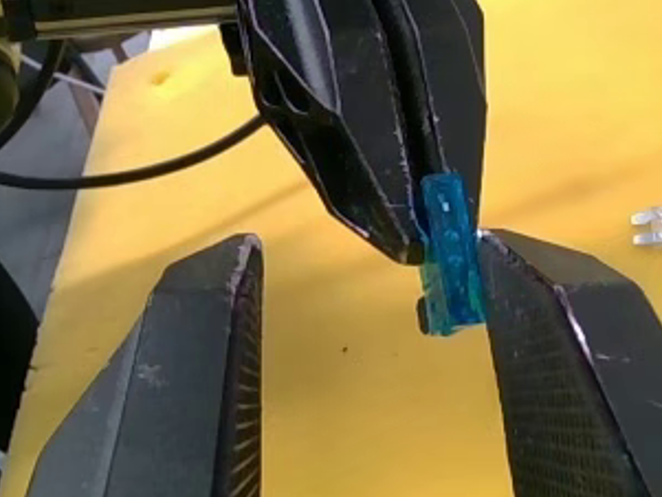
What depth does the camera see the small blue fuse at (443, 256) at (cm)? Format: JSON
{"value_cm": 10.4}
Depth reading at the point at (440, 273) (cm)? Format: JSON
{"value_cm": 10.5}
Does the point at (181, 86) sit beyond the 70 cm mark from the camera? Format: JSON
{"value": false}
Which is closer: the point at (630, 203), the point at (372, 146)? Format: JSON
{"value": "point at (372, 146)"}
